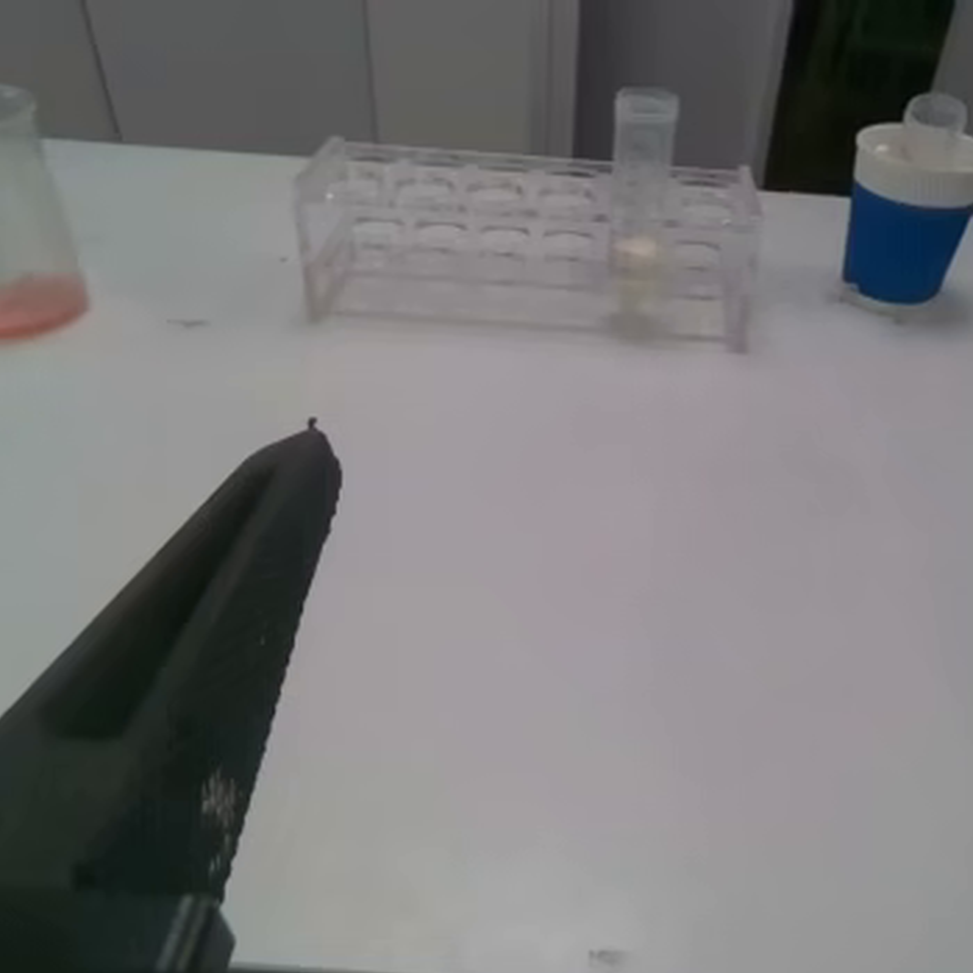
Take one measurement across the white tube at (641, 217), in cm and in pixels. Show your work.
True size ≈ 12.4 cm
Edges: (638, 338), (646, 90)
Apparent size = sqrt((646 - 638)^2 + (338 - 90)^2) = 248 px
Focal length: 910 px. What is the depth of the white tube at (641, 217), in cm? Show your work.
Depth = focal length * true size / apparent size = 910 * 12.4 / 248 = 45.5 cm
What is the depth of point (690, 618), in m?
0.337
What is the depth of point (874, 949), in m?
0.249
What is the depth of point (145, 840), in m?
0.071
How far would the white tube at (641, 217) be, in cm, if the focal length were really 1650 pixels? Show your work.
Depth = focal length * true size / apparent size = 1650 * 12.4 / 248 = 82.5 cm
